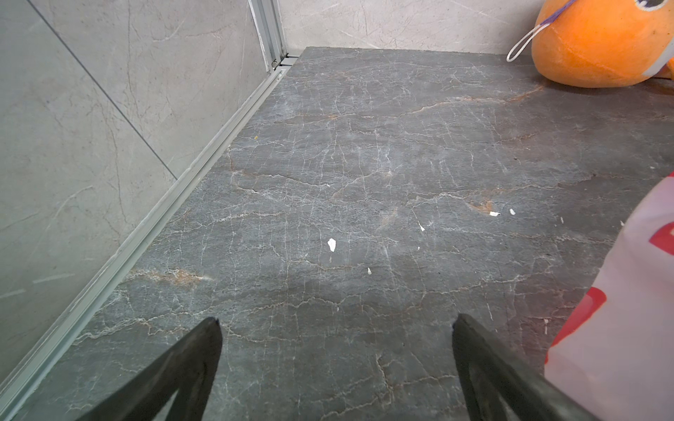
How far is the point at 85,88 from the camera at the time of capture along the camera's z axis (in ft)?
0.689

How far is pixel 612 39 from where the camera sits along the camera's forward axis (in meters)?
0.213

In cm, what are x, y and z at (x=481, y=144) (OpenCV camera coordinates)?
(14.3, -5.4, 23.3)

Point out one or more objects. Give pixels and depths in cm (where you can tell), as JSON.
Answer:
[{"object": "bag", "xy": [627, 309]}, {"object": "orange plush shark", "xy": [598, 40], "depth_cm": 21.8}]

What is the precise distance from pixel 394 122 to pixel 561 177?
0.156 meters

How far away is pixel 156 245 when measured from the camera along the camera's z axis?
19.6 cm

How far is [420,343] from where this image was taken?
139 millimetres

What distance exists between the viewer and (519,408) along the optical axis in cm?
6.3

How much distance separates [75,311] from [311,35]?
467 millimetres

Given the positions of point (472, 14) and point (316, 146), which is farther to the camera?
point (472, 14)

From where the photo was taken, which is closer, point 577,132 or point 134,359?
point 134,359

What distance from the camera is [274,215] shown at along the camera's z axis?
0.205 meters

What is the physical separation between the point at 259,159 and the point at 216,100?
0.567ft

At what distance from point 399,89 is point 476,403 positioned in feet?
0.997

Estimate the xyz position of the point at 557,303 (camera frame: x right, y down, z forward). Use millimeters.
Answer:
(136, 58, 144)

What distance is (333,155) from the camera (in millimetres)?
242

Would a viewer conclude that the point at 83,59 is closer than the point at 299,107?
Yes

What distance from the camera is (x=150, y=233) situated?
0.271 m
